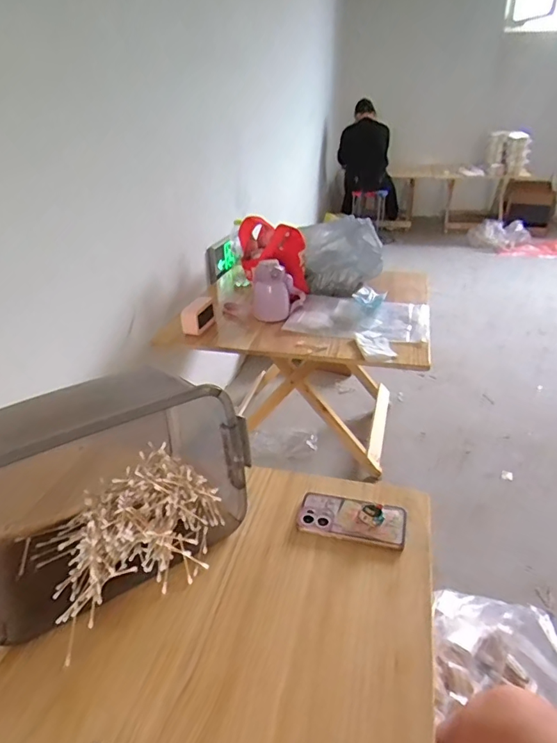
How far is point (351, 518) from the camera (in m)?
0.734
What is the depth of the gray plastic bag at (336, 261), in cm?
170.3
